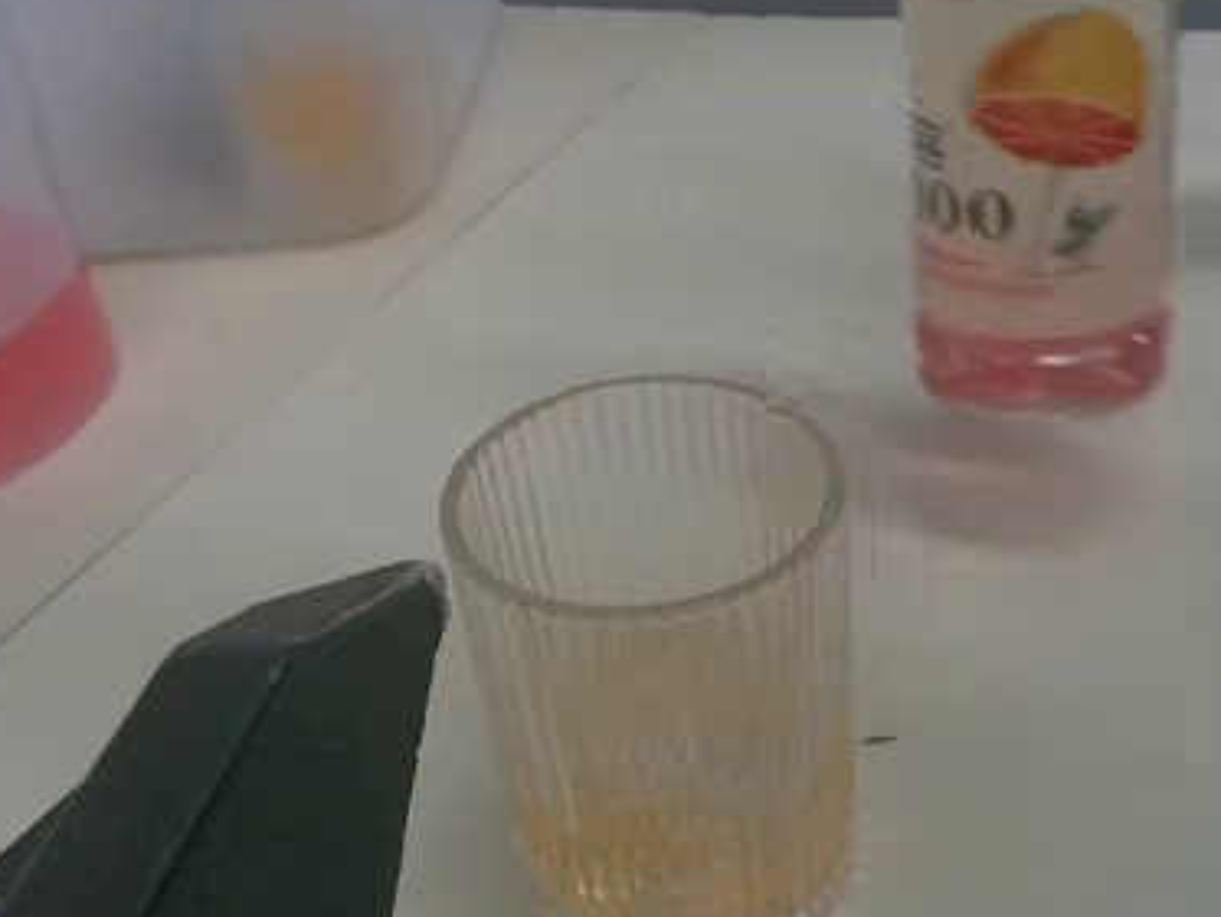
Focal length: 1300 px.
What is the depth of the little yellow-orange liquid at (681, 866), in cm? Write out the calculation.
Physical size ~ 5.7 cm
Edges: (537, 889), (844, 841)
Size in the image = sqrt((844 - 537)**2 + (889 - 841)**2) = 311 px
Distance = focal length * physical size / size in the image = 1300 * 5.7 / 311 = 23.8 cm
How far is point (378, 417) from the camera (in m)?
0.418
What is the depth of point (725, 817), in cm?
21.6
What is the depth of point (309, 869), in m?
0.074
